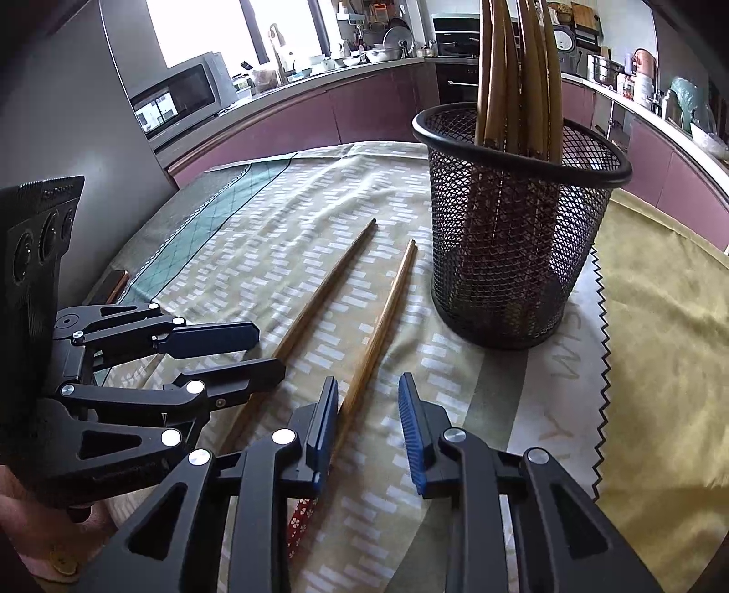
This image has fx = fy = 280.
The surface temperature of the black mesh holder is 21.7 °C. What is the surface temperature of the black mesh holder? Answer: 21.7 °C
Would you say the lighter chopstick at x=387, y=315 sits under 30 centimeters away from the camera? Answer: yes
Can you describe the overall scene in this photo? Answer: Two wooden chopsticks lie on a patterned tablecloth beside a black mesh holder with more chopsticks standing in it. Black gripper jaws reach in from the left and the bottom edge. Behind the table is a kitchen with pinkish cabinets, a microwave and a cluttered counter under a bright window.
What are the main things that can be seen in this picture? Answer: Chopsticks, mesh holder, tablecloth, gripper jaws, microwave, kitchen counter and cabinets
